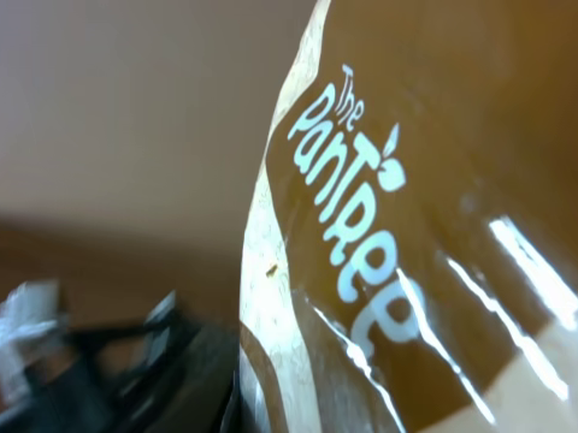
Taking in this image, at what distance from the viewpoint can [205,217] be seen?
83.5 cm

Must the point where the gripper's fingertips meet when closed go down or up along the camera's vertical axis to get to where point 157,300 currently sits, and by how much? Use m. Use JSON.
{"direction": "down", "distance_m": 0.168}

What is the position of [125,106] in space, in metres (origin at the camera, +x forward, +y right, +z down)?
(0.579, -0.235, -0.160)

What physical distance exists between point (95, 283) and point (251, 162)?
0.527m

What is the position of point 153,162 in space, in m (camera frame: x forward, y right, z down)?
(0.691, -0.233, -0.093)

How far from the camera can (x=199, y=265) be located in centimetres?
103.1

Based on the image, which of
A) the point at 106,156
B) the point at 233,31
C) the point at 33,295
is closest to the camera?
the point at 33,295

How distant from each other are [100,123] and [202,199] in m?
0.230

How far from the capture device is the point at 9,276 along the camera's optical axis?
0.877m

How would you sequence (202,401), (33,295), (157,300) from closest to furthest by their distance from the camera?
(202,401) → (33,295) → (157,300)

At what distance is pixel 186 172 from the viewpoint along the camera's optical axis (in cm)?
70.5

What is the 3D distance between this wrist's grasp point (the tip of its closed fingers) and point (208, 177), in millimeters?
646

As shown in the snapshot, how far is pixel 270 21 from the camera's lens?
1.445 ft

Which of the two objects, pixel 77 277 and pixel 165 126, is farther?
pixel 77 277

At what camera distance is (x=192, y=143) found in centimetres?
63.9

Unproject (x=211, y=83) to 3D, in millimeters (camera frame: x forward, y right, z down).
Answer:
(527, -103, -178)

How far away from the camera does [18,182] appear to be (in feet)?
2.539

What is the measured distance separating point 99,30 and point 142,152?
0.741 ft

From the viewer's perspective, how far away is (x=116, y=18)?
45.7 centimetres

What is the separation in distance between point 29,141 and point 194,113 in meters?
0.304

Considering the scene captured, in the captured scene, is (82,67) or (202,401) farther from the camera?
(82,67)

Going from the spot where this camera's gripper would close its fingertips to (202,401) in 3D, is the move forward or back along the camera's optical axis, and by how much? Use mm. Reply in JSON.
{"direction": "back", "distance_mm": 30}

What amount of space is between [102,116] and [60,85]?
0.065 m

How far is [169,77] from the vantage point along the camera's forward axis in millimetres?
526

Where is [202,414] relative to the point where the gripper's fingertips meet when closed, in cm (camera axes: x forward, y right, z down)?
(-3.4, -1.9, -0.4)

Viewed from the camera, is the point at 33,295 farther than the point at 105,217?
No

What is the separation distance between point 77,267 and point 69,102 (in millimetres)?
483
